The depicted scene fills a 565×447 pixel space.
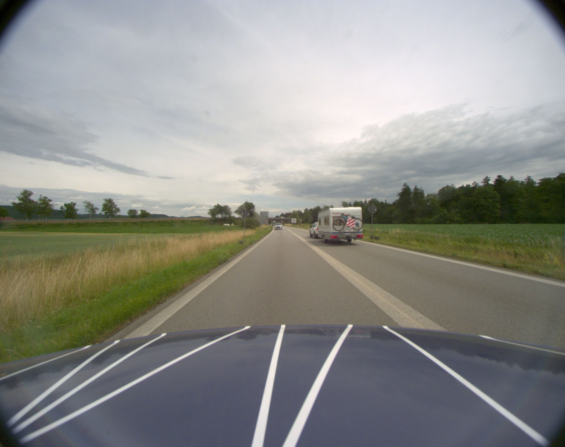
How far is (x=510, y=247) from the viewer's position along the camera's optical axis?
511 inches

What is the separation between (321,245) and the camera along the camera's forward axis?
14.5 metres

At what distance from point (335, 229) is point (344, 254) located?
185cm

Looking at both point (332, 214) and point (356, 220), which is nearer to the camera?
point (356, 220)

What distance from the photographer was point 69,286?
5148 millimetres

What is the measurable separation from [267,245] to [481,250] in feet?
45.2

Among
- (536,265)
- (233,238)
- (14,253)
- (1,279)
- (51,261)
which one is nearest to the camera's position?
(1,279)

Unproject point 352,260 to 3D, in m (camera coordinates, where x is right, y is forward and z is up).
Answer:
(2.95, 8.51, -1.48)

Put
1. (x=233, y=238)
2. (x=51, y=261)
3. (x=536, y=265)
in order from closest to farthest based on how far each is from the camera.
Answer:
(x=536, y=265) → (x=51, y=261) → (x=233, y=238)

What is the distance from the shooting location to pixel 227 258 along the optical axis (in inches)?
382

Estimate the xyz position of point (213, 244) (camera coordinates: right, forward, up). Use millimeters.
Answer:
(-6543, 18576, -1768)

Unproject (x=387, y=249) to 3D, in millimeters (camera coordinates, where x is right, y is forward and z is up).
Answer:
(5882, 11182, -1356)

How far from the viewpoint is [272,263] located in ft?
27.8

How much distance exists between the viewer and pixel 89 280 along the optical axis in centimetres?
575

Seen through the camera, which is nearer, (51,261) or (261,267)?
(261,267)

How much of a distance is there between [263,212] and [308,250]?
62.6m

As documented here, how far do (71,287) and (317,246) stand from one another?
11.6 metres

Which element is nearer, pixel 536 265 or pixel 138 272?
pixel 138 272

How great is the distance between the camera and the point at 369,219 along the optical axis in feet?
33.4

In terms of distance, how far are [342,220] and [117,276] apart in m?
9.71

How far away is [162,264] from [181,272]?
8.55 ft

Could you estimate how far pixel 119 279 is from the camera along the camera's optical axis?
250 inches

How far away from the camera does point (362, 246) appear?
12.8 m
